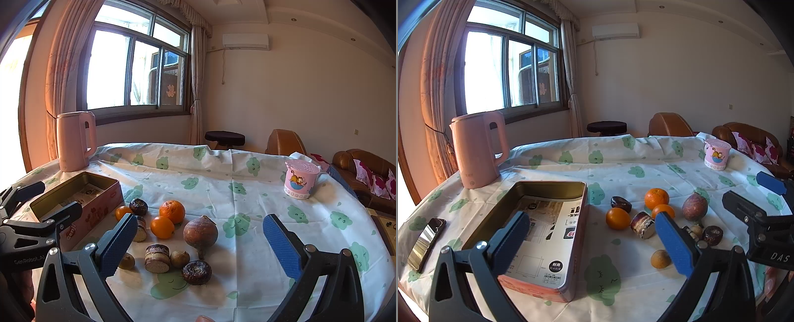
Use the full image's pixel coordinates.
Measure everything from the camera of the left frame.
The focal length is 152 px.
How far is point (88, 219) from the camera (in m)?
0.206
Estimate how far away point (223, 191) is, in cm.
36.6
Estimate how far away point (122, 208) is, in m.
0.236
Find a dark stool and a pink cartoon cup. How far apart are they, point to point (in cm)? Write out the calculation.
Dark stool: pixel (224, 138), depth ≈ 204.9 cm
Pink cartoon cup: pixel (300, 182), depth ≈ 32.1 cm
Gap in the image plane ≈ 47.6 cm
Depth gap = 204.9 - 32.1 = 172.8 cm
Straight-line distance = √(gap in the image plane² + depth gap²) = √(47.6² + 172.8²) = 179.2 cm
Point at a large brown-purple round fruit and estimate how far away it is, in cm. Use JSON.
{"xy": [200, 234], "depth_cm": 18.9}
